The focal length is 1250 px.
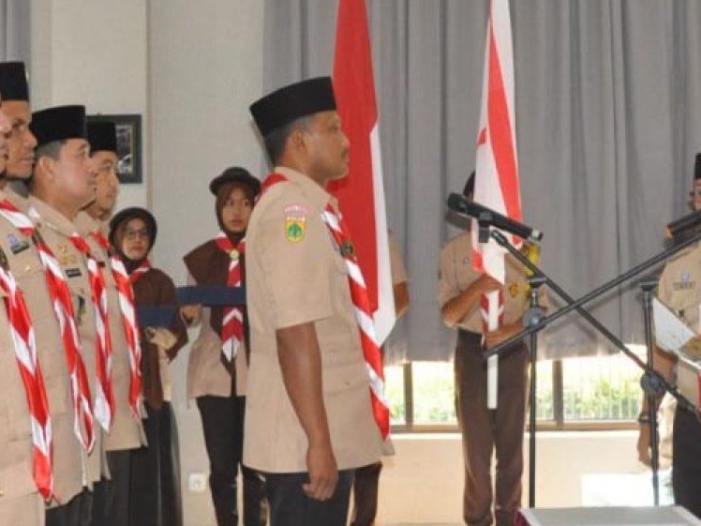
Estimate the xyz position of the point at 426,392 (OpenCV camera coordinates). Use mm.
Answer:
(390, 660, 6358)

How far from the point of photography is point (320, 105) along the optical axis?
3.33 meters

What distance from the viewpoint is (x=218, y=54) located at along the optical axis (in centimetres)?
634

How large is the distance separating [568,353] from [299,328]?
3256mm

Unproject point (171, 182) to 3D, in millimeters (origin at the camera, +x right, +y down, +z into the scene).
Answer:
(-902, -407, 6300)

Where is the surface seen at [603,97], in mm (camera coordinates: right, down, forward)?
(1250, -821, 6193)

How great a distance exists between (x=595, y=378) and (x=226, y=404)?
1985 mm

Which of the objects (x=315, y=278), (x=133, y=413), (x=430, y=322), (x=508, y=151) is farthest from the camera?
(x=430, y=322)

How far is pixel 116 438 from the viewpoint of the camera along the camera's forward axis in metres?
3.70

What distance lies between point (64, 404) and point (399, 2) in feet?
12.2

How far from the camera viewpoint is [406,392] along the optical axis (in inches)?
250

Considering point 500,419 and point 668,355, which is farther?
point 500,419

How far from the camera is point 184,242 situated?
628 cm

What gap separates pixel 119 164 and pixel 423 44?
5.27ft

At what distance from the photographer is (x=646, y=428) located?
4356 mm

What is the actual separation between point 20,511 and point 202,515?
395 cm

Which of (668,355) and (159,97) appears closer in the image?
(668,355)

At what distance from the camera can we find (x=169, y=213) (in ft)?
20.6

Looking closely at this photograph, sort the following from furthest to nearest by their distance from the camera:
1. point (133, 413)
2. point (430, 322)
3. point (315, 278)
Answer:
point (430, 322) > point (133, 413) > point (315, 278)

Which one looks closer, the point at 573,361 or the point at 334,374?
the point at 334,374

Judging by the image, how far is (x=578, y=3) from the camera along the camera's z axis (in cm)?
621

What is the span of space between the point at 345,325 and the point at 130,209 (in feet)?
8.58

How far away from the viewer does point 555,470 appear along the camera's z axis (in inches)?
245
